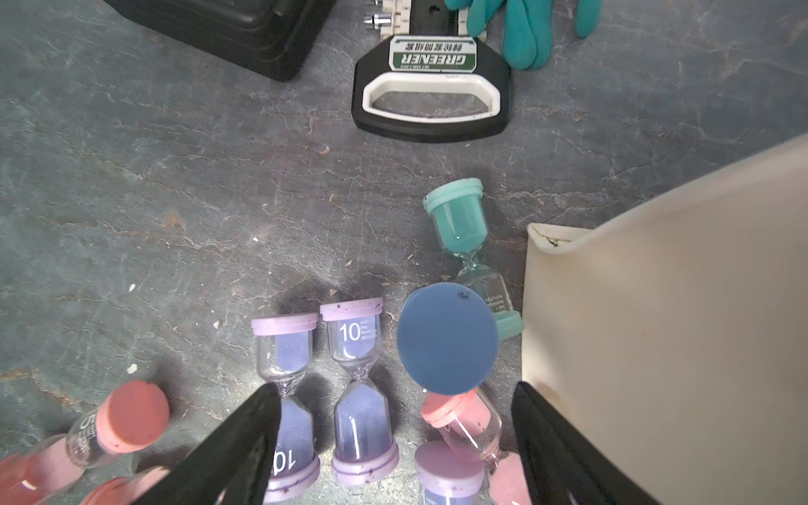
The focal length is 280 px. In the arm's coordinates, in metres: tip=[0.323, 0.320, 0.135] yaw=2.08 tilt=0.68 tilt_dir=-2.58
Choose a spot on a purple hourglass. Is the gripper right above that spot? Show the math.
Purple hourglass: at (366, 451)
Spot straight below the gripper: (406, 355)
Error right in the image ≈ -0.023 m
Error up in the image ≈ -0.048 m
Image right, in the arm's axes = (cos(yaw), sin(yaw)) = (cos(2.08), sin(2.08)) = (-0.487, 0.873)
Image up, in the arm's axes = (-sin(yaw), cos(yaw)) = (-0.873, -0.487)
Move = error right × image right + error up × image up = -0.023 × (-0.487, 0.873) + (-0.048) × (-0.873, -0.487) = (0.053, 0.003) m
New position = tip + move = (0.323, 0.320) + (0.053, 0.003) = (0.376, 0.323) m
Length of the move = √(0.053² + 0.003²) = 0.053 m
Lined up (within 0.02 m)? 0.053 ≥ 0.02, so no
